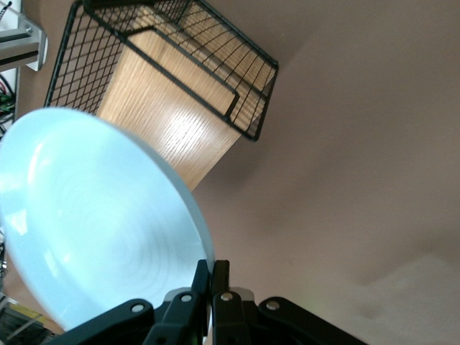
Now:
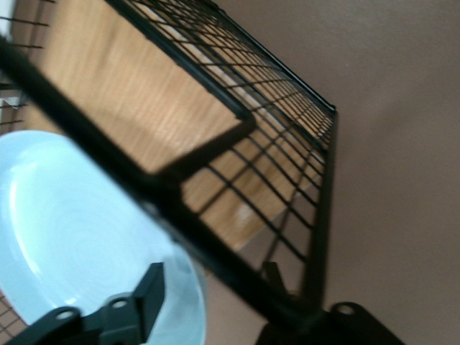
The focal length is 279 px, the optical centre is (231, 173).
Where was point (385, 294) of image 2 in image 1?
[312, 172]
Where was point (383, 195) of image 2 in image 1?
[307, 113]
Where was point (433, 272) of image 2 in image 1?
[336, 156]
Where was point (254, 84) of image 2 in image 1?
[233, 70]
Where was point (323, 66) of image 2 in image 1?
[268, 36]
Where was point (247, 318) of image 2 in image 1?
[232, 201]
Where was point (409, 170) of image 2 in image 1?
[320, 98]
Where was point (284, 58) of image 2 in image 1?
[244, 30]
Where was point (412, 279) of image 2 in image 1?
[325, 161]
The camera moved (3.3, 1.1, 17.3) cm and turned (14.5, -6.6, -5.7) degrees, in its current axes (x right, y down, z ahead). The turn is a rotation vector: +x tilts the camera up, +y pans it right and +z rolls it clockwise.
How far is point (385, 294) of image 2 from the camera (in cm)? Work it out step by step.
Match in image 1: (312, 172)
Lens distortion: small
Without the rotation = (312, 172) rotated by (-14.5, 6.6, 5.7) degrees = (348, 256)
Shift in y = 256 - 294 = -38 px
Pixels from centre = 256 - 173 = 83 px
Depth = (focal length * move down - pixels from centre * move ahead) / shift = (279 * 1.1 - 83 * 17.3) / (-38) = (306.9 - 1435.9) / (-38) = -1129 / (-38) = 29.7 cm
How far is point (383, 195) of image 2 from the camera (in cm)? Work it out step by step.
Match in image 1: (307, 113)
Lens distortion: small
Without the rotation = (307, 113) rotated by (-14.5, 6.6, 5.7) degrees = (343, 193)
Shift in x = 343 - 383 = -40 px
Pixels from centre = 343 - 231 = 112 px
Depth = (focal length * move right - pixels from centre * move ahead) / shift = (279 * 3.3 - 112 * 17.3) / (-40) = (920.7 - 1937.6) / (-40) = -1016.9 / (-40) = 25.4 cm
